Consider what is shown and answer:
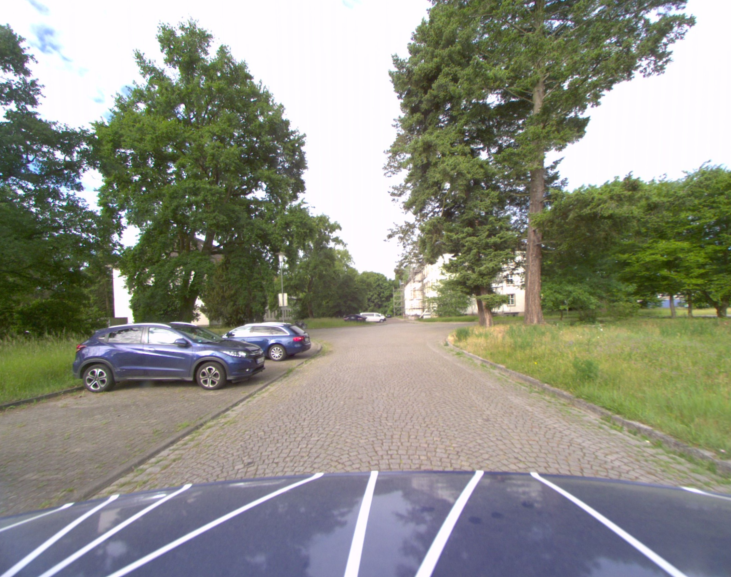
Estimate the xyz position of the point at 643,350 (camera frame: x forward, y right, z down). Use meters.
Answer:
(7.31, 6.84, 1.52)

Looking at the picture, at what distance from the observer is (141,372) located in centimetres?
708

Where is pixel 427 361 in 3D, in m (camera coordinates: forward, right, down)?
(10.67, 2.22, 2.59)

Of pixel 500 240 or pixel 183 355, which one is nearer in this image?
pixel 183 355

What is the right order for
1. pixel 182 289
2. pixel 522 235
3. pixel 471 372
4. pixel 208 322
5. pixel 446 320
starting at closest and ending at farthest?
pixel 471 372 < pixel 522 235 < pixel 182 289 < pixel 446 320 < pixel 208 322

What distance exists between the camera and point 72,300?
24.3 metres

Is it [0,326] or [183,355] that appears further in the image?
[0,326]

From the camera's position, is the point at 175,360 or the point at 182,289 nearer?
the point at 175,360

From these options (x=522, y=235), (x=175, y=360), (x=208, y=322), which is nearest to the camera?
(x=175, y=360)

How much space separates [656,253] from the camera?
2462 cm

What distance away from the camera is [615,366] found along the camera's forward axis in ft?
22.1

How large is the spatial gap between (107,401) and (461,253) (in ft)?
57.2

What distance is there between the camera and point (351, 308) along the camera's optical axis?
3027 inches

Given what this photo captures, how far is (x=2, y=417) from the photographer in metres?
5.90

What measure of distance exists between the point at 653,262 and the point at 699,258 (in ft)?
9.43

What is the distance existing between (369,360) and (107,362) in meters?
7.45

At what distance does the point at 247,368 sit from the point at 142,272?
26883 millimetres

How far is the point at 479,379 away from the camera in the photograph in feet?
25.3

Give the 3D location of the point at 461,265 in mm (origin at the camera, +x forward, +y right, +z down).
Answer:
(18668, 5789, -1344)

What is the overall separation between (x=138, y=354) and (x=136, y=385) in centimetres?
69

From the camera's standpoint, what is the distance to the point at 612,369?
6.67 metres

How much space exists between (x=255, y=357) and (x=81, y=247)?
19.9 m

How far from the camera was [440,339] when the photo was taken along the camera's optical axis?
18637mm
